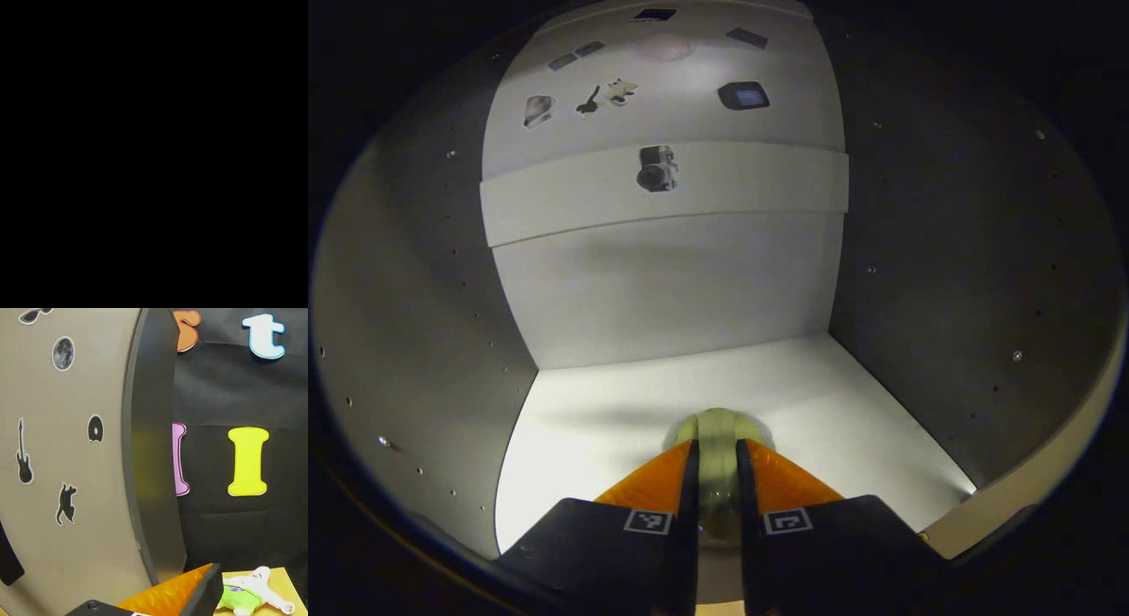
Is the separation between point [166, 458] and the camera under 30 inches? Yes or no? Answer: Yes.
Tell me the distance between the camera and point [260, 557]. Answer: 34.3 inches.
From the camera's point of view, is point [291, 450] more than 70 inches away? Yes or no? Answer: No.
Could you check which is nearer to the camera, point [225, 509] or point [155, 408]? Answer: Point [155, 408].
